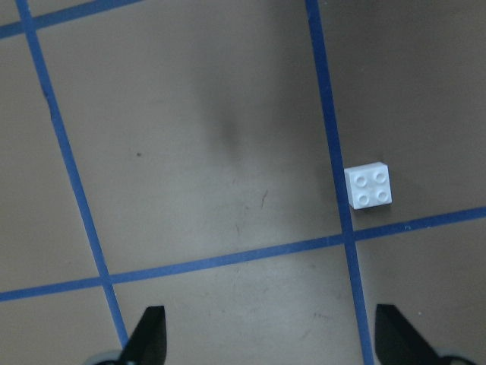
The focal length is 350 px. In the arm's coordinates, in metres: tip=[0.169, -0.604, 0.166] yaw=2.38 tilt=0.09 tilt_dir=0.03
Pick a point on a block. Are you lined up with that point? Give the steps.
Block: at (367, 180)
Where the gripper would land: (270, 213)
Error right in the picture ~ 0.080 m
Error up in the picture ~ 0.033 m
Picture right, in the arm's axes = (cos(yaw), sin(yaw)) = (cos(2.38), sin(2.38)) = (-0.724, 0.690)
Picture up, in the arm's axes = (-sin(yaw), cos(yaw)) = (-0.690, -0.724)
Move = error right * picture right + error up * picture up = 0.080 * (-0.724, 0.690) + 0.033 * (-0.690, -0.724) = (-0.081, 0.031) m
Goal = tip + move = (0.169, -0.604) + (-0.081, 0.031) = (0.088, -0.573) m
Length of the move = sqrt((-0.081)**2 + 0.031**2) = 0.087 m
Lined up (within 0.02 m)? 0.087 >= 0.02, so no
